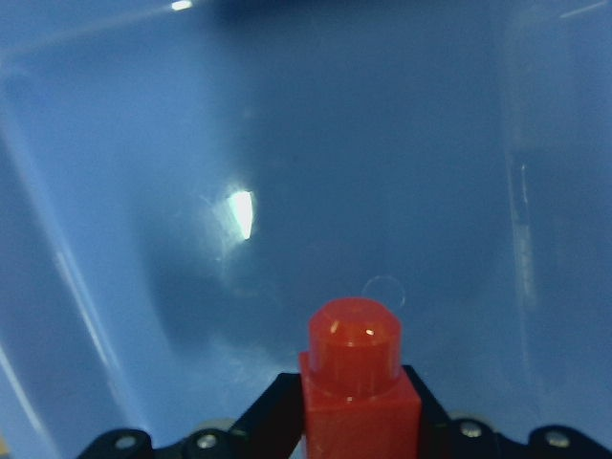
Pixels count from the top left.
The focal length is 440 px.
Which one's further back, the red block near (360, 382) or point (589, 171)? point (589, 171)
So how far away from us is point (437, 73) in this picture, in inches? roughly 6.0 in
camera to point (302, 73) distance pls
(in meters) roughly 0.150 m
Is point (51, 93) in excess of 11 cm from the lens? yes
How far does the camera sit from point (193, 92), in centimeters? roughly 15.2 cm
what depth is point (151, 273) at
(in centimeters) roughly 16.3 cm
